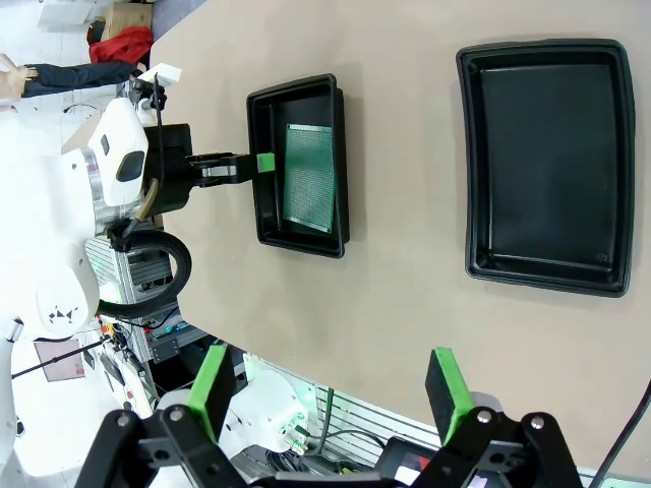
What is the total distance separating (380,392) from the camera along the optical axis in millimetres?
427

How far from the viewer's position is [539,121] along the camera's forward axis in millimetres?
245

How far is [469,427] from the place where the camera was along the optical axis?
8.9cm

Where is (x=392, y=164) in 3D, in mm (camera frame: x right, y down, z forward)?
(66, -87, 346)

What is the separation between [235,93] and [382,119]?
0.795 ft

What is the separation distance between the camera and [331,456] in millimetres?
728

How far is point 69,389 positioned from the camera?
225.4cm

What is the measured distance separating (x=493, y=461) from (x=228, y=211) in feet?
1.670

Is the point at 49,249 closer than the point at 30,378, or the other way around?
the point at 49,249

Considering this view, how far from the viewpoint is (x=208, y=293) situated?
0.641 metres

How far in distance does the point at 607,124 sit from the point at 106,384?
126.16 inches

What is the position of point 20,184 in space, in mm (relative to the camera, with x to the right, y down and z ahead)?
(-242, -55, 213)

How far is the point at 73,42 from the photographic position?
218.9 cm

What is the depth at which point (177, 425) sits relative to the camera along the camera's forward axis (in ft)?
0.288

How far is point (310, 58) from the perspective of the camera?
0.374m

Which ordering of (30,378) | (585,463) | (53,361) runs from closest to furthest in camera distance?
(585,463) < (53,361) < (30,378)

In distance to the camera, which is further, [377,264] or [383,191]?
[377,264]

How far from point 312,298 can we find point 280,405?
1.273 ft

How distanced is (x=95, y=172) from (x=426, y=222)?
30.2 cm

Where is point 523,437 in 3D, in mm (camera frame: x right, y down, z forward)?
(57, 53, 85)

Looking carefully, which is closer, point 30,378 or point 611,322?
point 611,322

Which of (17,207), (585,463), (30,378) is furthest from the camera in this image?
(30,378)

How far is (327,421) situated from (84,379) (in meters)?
2.674
